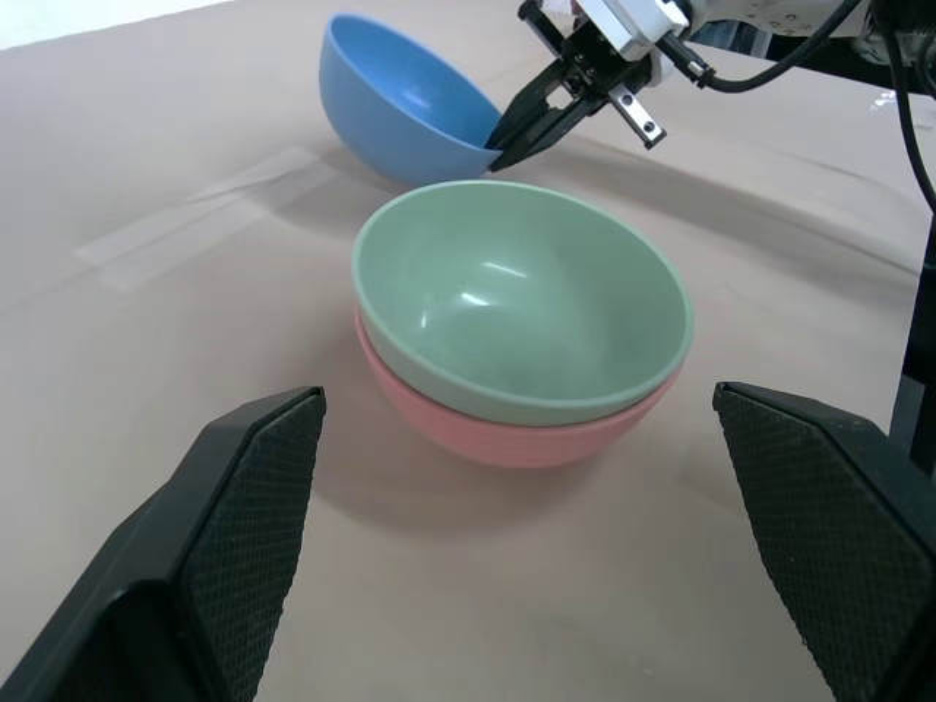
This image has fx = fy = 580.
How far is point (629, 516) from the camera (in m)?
0.222
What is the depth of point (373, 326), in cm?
19.7
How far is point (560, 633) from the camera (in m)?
0.189
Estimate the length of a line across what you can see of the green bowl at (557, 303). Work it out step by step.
Actual size ≈ 12.9 cm
Edge pixels: (360, 303), (689, 303)
Size in pixels = 689 - 360 = 329 px
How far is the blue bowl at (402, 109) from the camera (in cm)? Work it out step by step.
Actual size ≈ 11.6 cm
Edge pixels: (322, 50), (484, 171)
Size in pixels = √((484 - 322)² + (171 - 50)²) = 202 px
Depth = focal length × actual size / size in pixels = 580 × 11.6 / 202 = 33.3 cm
